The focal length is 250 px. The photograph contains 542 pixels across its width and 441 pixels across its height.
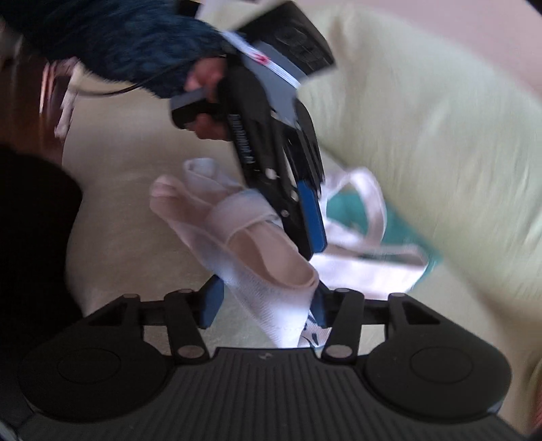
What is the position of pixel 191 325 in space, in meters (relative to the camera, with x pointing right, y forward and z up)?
(-0.025, 0.072, -0.031)

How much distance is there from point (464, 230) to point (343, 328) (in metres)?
0.433

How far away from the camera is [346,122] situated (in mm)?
542

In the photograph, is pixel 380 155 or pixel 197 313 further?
pixel 380 155

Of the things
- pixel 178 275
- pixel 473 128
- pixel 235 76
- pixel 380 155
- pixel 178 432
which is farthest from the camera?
pixel 380 155

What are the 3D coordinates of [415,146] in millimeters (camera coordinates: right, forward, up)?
(284, 424, 158)

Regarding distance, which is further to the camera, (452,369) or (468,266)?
(468,266)

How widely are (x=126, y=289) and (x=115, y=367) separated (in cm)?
15.1

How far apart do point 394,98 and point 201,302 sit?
1.777 ft

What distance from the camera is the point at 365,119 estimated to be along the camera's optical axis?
50.4cm

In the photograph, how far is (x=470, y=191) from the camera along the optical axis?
1.140 ft

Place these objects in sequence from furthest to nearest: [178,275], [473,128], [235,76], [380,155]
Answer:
[380,155] > [473,128] > [178,275] > [235,76]

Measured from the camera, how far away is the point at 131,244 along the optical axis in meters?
0.206

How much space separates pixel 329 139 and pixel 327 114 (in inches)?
2.70

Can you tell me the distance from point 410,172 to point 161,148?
45.2cm

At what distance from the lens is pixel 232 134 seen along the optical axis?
0.148 metres

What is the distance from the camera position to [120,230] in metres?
0.213

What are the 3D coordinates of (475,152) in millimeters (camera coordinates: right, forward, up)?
(371, 332, 135)

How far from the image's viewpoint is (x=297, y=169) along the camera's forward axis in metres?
0.197

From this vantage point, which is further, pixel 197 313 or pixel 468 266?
pixel 468 266

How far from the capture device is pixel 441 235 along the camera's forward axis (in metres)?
0.390

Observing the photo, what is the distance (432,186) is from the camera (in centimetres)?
40.3

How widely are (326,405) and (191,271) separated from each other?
19.3 centimetres
